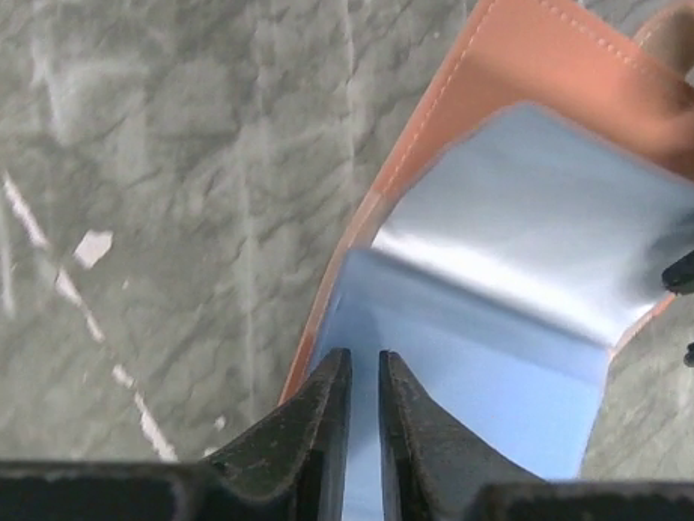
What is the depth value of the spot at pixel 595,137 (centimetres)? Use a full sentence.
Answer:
Relative to the camera, the spot at pixel 595,137 sits at a depth of 13.6 centimetres.
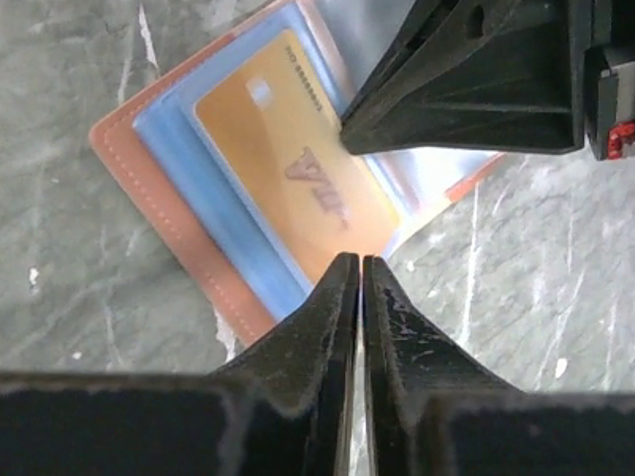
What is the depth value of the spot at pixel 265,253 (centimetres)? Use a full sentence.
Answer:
Relative to the camera, the spot at pixel 265,253 sits at a depth of 20.3 centimetres.
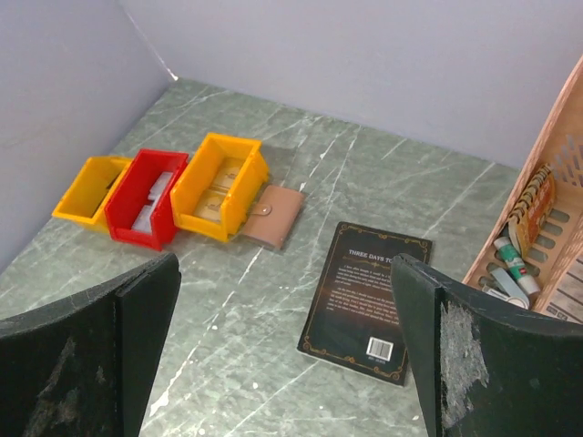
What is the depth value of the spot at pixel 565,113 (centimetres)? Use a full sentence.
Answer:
Relative to the camera, the spot at pixel 565,113 sits at a depth of 39.9 centimetres.
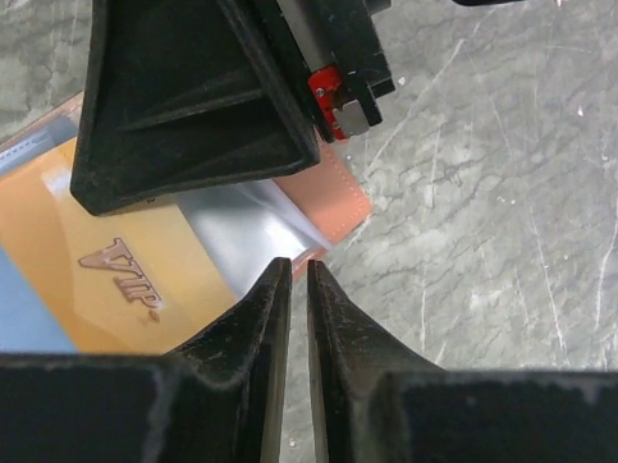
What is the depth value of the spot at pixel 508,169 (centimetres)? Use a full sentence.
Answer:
Relative to the camera, the spot at pixel 508,169 sits at a depth of 27.4 centimetres.
